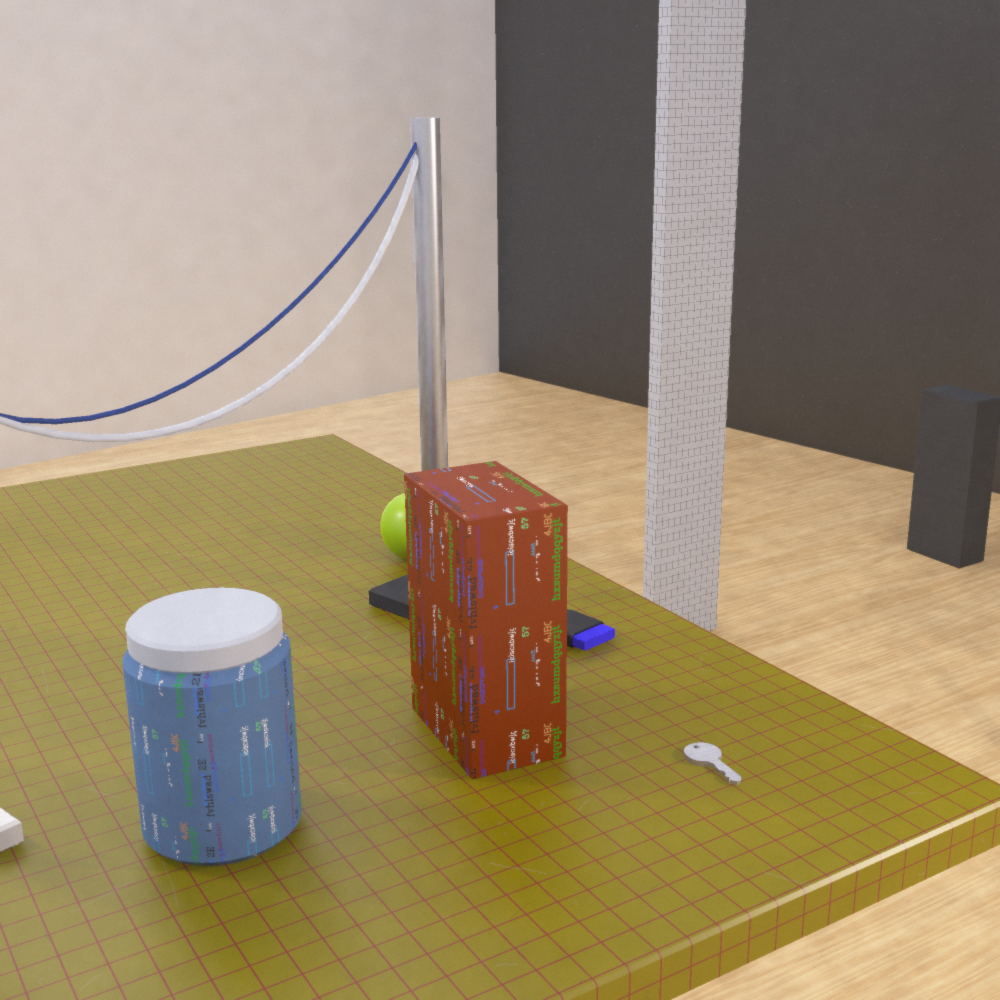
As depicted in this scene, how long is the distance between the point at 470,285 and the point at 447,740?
3927mm

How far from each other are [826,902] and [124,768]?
0.404 m

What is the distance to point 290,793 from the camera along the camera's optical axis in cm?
66.4

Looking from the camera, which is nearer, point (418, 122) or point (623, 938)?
point (623, 938)

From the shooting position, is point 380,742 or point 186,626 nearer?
point 186,626

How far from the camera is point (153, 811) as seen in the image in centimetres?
64.4

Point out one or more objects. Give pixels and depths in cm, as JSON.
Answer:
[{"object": "box", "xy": [488, 615], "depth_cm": 70.1}, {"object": "jar", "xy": [212, 725], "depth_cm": 62.0}]

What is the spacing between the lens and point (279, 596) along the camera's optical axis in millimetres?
993

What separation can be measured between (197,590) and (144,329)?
10.807 ft

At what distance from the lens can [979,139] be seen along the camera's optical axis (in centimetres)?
313.7

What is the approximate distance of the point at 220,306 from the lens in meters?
3.941

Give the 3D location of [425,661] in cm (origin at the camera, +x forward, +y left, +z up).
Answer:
(77.4, 4.6, -9.9)

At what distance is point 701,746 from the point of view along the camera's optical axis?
755mm

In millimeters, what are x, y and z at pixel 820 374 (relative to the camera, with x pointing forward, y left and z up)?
(3649, -927, 363)

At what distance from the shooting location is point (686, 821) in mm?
685

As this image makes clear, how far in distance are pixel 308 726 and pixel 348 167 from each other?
3573mm

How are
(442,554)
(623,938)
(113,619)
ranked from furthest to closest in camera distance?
(113,619) > (442,554) > (623,938)

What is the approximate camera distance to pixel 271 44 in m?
3.847
